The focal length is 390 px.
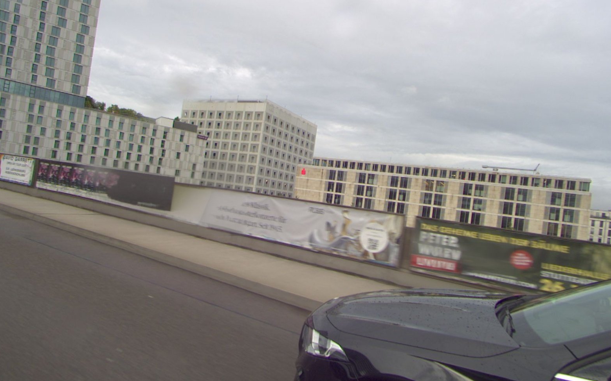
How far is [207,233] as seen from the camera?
8.71m

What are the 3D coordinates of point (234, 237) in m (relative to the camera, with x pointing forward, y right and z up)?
(8.30, -1.59, -0.98)

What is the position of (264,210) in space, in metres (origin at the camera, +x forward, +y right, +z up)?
(7.99, -0.91, -0.40)

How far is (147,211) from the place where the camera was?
9.76 meters

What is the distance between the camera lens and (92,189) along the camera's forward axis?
10735 millimetres

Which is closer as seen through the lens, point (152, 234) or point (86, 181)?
point (152, 234)

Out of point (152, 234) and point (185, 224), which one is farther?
point (185, 224)

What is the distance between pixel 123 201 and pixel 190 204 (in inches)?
95.3

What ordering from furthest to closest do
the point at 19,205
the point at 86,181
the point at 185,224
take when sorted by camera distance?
the point at 86,181
the point at 19,205
the point at 185,224

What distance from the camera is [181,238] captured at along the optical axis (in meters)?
8.26

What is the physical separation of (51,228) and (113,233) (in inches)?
60.6

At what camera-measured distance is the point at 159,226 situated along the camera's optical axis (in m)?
9.38

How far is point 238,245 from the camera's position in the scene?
826 cm

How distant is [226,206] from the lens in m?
8.48

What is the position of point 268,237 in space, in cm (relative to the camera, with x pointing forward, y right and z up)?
(786, -82, -91)

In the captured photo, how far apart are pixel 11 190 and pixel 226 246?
31.8ft

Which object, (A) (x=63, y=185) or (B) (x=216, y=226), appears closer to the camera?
(B) (x=216, y=226)

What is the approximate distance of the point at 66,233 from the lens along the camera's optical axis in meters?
7.85

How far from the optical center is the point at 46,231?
7681mm

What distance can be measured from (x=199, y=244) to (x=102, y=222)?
2739 millimetres

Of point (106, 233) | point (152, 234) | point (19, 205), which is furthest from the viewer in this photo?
point (19, 205)

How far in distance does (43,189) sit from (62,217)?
4250mm

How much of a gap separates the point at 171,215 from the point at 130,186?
1620 mm
